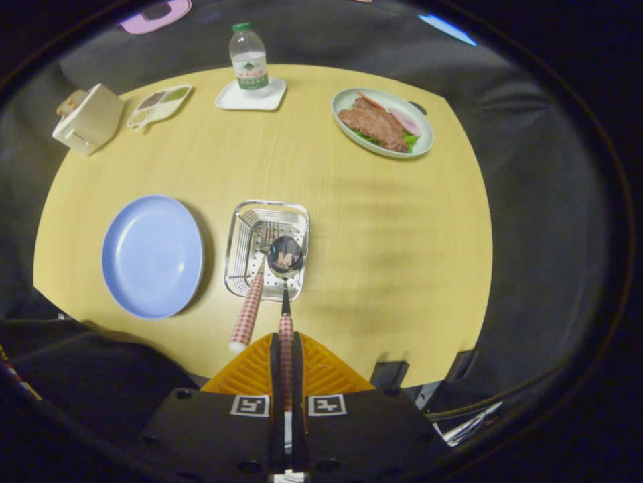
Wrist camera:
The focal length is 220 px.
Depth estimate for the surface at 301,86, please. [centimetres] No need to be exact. The surface at 301,86 sits about 36 cm away.
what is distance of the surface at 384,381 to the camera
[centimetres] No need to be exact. The surface at 384,381 sits about 25 cm away.
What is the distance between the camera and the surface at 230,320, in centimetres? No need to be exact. Somewhere near 28 cm.
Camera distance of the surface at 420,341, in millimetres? 287 mm or so.
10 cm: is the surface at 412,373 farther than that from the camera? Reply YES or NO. YES.
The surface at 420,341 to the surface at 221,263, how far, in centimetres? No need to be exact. roughly 33 cm
